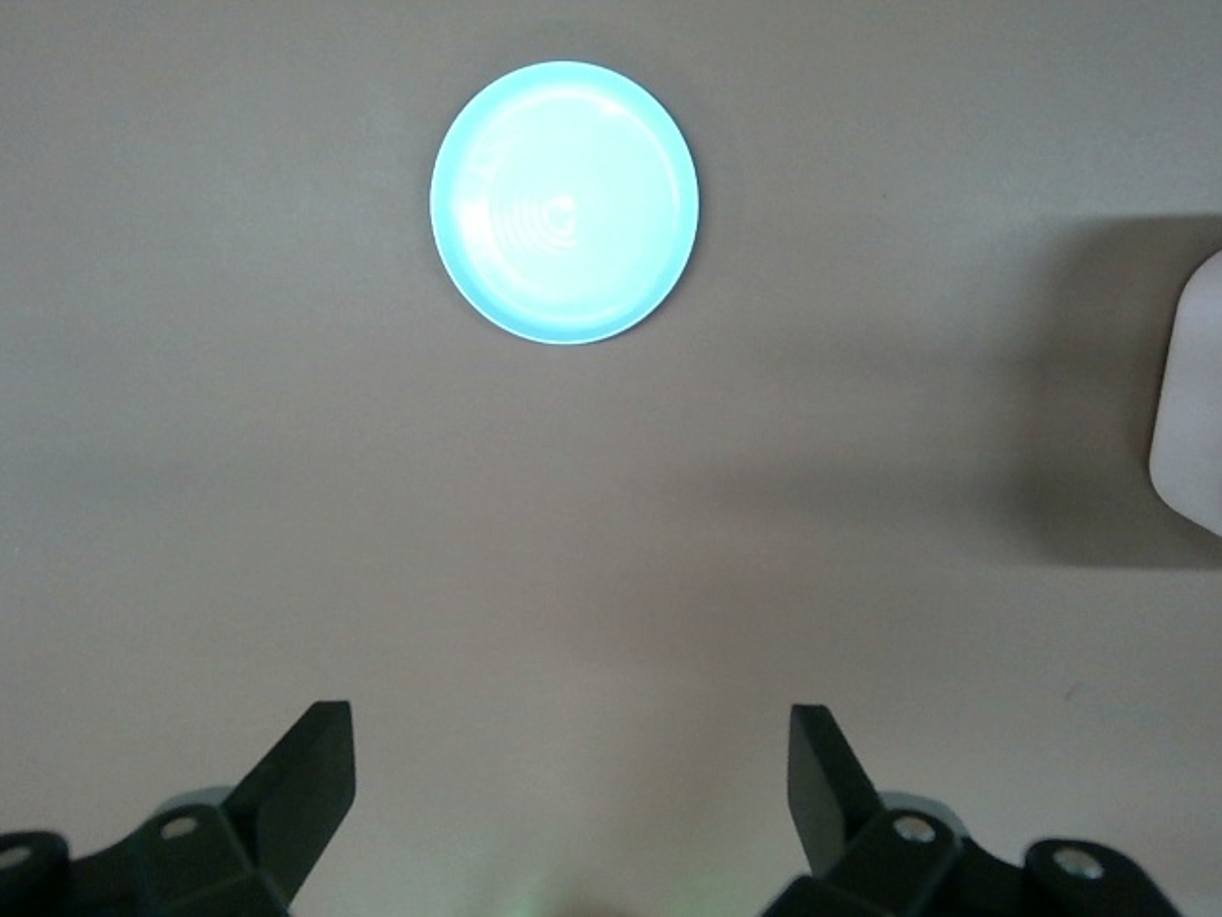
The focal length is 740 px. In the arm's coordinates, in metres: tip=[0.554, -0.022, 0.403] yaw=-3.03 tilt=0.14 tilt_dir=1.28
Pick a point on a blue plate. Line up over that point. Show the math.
Blue plate: at (566, 201)
Going straight down, the gripper lands at: (632, 433)
Error right in the picture ≈ -0.044 m
Error up in the picture ≈ 0.168 m
Picture right, in the arm's axes = (cos(yaw), sin(yaw)) = (cos(-3.03), sin(-3.03)) = (-0.994, -0.111)
Picture up, in the arm's axes = (-sin(yaw), cos(yaw)) = (0.111, -0.994)
Move = error right × picture right + error up × picture up = -0.044 × (-0.994, -0.111) + 0.168 × (0.111, -0.994) = (0.062, -0.162) m
Goal = tip + move = (0.554, -0.022) + (0.062, -0.162) = (0.616, -0.184) m
Length of the move = √(0.062² + (-0.162)²) = 0.173 m
Lined up to begin with (within 0.02 m)? 0.173 ≥ 0.02, so no
